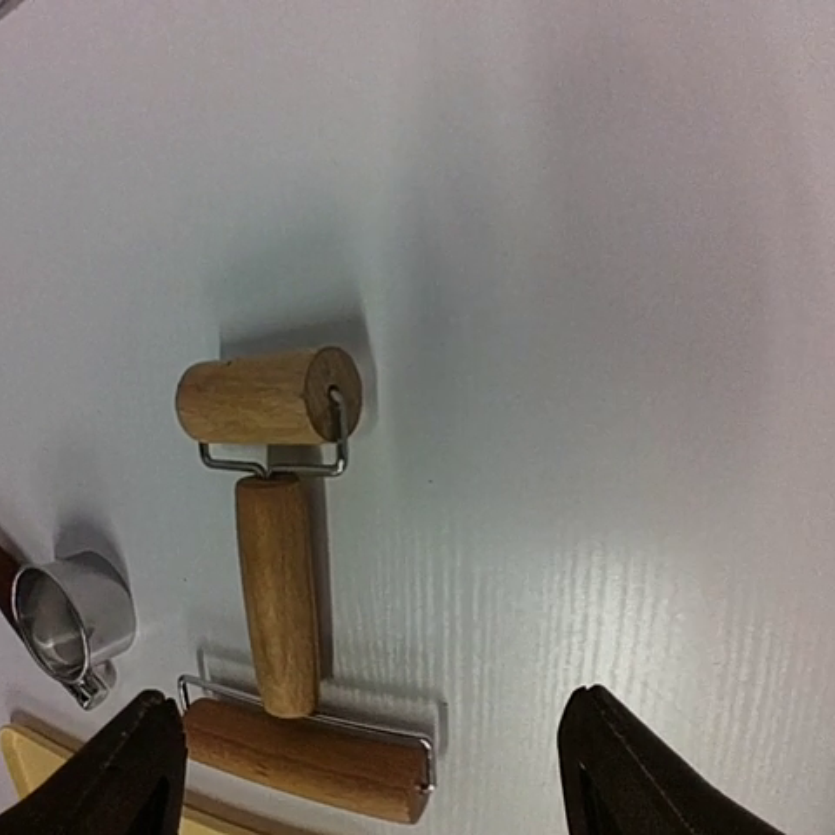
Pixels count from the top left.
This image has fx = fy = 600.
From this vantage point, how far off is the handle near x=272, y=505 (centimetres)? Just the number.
20.0

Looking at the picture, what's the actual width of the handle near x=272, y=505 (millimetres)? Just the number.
25

